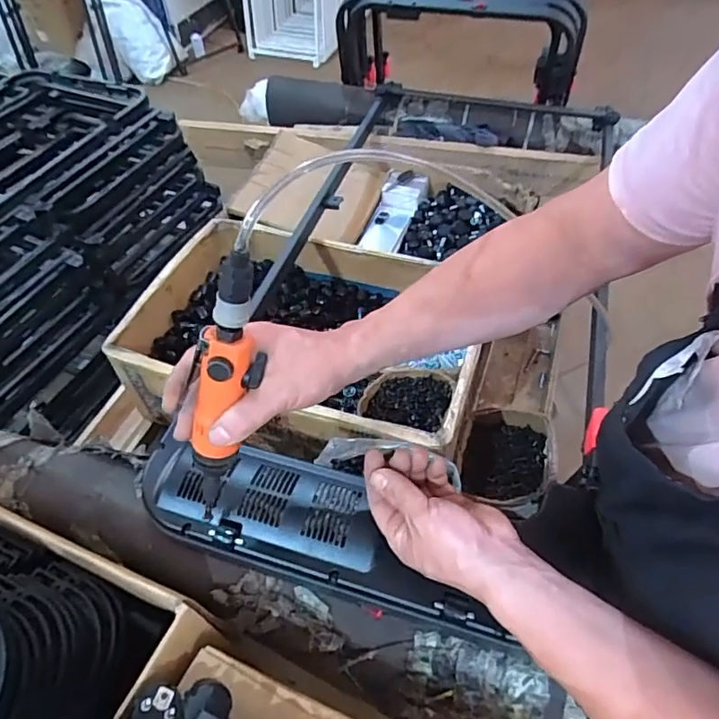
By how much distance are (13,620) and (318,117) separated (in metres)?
1.17

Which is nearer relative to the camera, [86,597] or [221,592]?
[86,597]

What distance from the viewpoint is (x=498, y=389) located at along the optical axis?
1007 mm

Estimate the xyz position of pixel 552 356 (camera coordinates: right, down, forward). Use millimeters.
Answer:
(364, -5, 1002)

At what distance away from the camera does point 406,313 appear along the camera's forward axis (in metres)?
0.46

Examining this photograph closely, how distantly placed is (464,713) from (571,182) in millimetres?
983

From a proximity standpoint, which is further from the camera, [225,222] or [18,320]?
[18,320]

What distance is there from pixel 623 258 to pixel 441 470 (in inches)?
9.69

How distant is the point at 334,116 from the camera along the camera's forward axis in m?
1.22

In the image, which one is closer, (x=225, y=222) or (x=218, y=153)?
(x=225, y=222)

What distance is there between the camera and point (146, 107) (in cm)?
147.3

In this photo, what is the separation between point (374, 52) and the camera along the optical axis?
1.29 meters

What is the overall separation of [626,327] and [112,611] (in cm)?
79.2

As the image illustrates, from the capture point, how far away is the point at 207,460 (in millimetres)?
456

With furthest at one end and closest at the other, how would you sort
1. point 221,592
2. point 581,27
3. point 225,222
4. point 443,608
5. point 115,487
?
point 581,27, point 225,222, point 115,487, point 221,592, point 443,608

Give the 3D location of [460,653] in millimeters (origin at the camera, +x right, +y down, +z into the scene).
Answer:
(97, 280, 512)

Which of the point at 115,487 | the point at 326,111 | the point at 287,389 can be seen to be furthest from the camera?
the point at 326,111

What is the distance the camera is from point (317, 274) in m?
0.98

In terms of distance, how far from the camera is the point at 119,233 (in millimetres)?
1711

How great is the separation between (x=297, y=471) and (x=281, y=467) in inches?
0.74

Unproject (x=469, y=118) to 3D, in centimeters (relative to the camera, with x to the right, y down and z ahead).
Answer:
(23.0, -50.4, 110.9)

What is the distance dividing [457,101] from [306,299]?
551 millimetres

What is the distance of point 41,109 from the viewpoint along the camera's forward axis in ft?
5.72
